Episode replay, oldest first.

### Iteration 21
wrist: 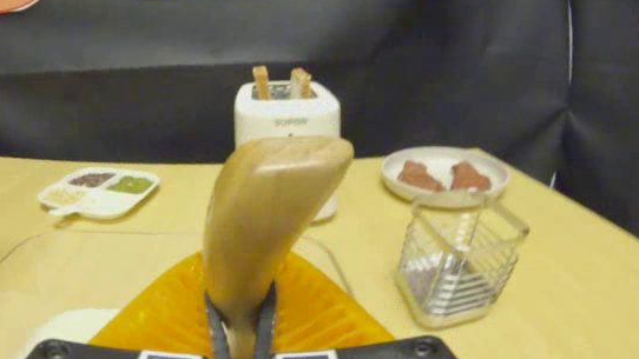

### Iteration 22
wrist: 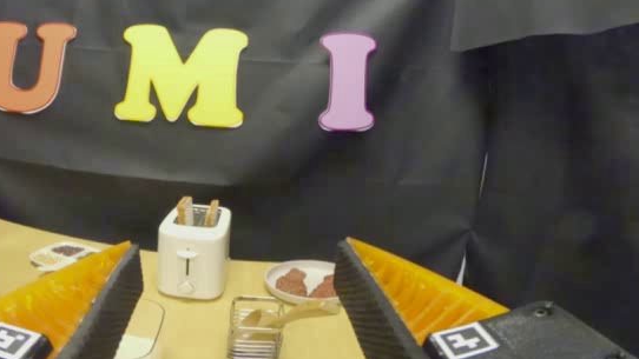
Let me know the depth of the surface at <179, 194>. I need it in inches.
38.5

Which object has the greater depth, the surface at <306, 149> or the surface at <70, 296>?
surface at <306, 149>

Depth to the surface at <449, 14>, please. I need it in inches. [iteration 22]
41.5

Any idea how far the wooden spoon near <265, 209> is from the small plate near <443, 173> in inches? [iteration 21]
22.6

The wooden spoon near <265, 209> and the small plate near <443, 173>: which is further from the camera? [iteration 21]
small plate

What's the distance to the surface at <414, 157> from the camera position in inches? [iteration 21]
26.0

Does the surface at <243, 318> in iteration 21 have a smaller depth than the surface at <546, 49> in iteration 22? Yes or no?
Yes

